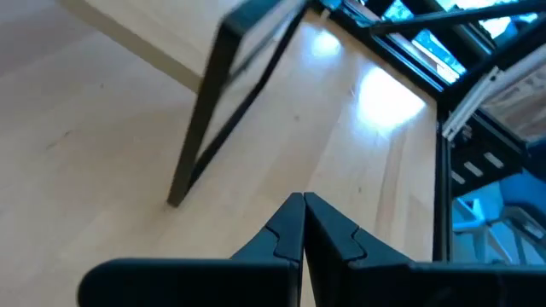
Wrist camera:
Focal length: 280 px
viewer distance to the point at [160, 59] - 13 cm
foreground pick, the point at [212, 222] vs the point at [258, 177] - the point at [212, 222]
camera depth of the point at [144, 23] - 13 cm
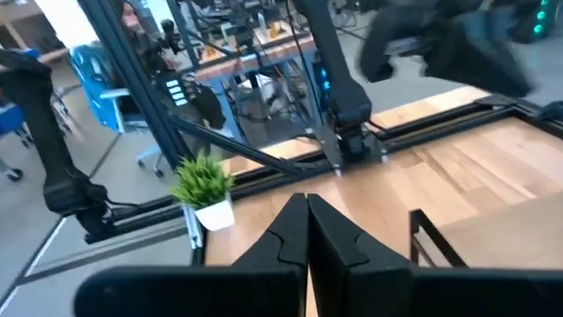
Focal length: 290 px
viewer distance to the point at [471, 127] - 65 cm
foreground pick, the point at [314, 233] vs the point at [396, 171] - the point at [314, 233]
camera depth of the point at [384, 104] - 262 cm
